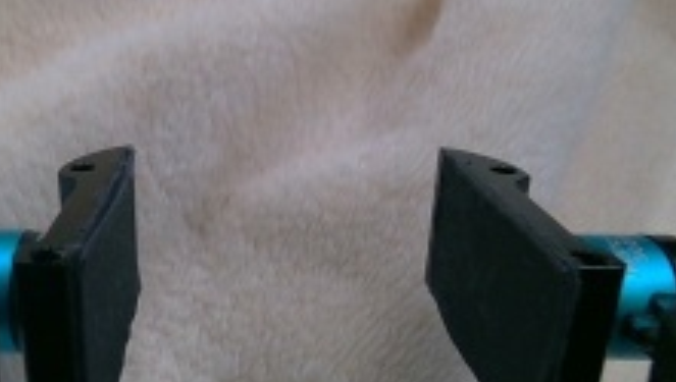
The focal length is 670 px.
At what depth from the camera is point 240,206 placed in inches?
5.31

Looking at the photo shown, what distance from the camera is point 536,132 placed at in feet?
0.489

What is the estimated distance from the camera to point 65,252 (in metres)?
0.070

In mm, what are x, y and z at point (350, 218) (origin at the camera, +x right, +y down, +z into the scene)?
(2, 5, 131)

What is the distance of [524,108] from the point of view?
0.151 m

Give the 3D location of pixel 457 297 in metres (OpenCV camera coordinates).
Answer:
(0.016, 0.015, 0.099)

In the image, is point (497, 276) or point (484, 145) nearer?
point (497, 276)

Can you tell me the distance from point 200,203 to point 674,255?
3.23 inches

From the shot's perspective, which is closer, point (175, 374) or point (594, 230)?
point (175, 374)

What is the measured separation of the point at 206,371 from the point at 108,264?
1.53 inches

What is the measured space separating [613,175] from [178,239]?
11.5cm

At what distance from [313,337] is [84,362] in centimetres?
5.2

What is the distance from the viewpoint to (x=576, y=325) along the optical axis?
0.246 ft

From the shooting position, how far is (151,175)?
129 mm

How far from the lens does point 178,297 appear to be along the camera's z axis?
0.398 feet

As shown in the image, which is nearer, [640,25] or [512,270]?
[512,270]

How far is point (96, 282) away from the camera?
75 millimetres

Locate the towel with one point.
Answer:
(261, 32)
